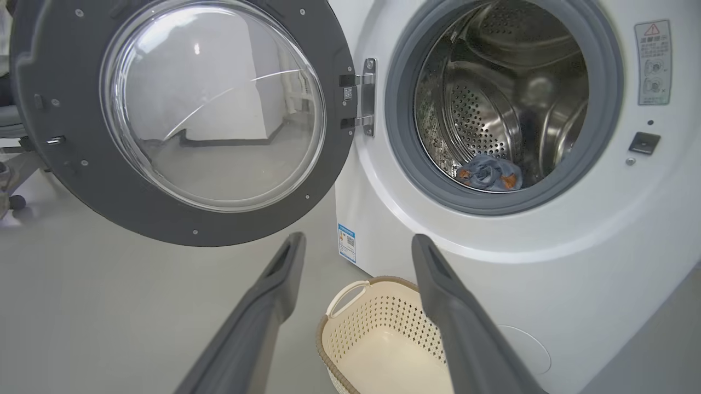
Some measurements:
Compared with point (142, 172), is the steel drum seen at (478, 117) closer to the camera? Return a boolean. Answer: False
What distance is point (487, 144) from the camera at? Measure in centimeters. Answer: 67.9 centimeters.
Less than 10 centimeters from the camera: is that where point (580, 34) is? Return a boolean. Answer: False
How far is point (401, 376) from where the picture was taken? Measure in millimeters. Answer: 486 millimeters.
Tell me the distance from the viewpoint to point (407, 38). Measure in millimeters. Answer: 402 millimeters.
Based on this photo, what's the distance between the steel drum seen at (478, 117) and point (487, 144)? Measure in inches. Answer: 2.9 inches.
